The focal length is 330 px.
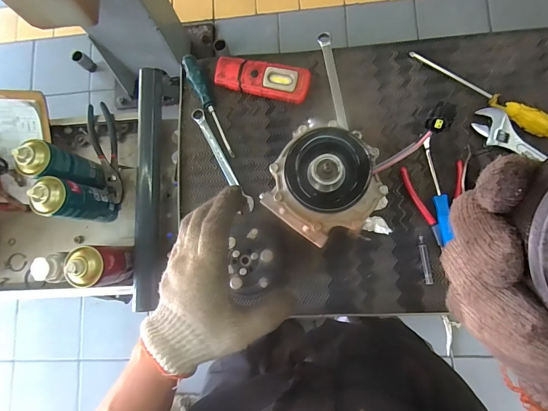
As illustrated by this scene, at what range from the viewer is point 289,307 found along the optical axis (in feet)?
1.008

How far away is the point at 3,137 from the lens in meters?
0.651

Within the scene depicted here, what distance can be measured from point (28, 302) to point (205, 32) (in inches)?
55.63

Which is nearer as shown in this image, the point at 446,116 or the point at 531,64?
the point at 446,116

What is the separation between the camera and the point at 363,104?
1.837 feet

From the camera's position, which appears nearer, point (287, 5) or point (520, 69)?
point (520, 69)

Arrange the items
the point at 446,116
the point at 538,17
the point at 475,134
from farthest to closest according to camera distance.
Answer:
the point at 538,17, the point at 475,134, the point at 446,116

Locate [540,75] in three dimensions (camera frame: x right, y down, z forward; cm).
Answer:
(43.2, -21.0, 52.9)

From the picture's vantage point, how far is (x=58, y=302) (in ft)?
4.559

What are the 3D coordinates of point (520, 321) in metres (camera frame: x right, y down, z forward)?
(0.106, 0.050, 0.141)

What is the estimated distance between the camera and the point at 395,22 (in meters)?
1.447

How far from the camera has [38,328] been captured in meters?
1.425

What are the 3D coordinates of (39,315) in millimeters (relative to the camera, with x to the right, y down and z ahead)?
(-1014, 477, 1417)

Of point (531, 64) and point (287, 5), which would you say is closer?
point (531, 64)

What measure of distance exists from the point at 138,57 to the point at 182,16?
42.8 centimetres

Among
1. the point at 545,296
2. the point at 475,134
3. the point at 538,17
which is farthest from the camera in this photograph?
the point at 538,17

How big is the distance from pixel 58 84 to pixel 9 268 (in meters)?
1.255

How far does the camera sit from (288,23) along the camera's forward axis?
148.9cm

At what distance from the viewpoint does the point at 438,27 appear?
4.674ft

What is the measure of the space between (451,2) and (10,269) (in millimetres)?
1807

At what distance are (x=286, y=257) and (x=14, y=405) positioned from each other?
154.6cm

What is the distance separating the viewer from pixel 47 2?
791 millimetres

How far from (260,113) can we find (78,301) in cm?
129.6
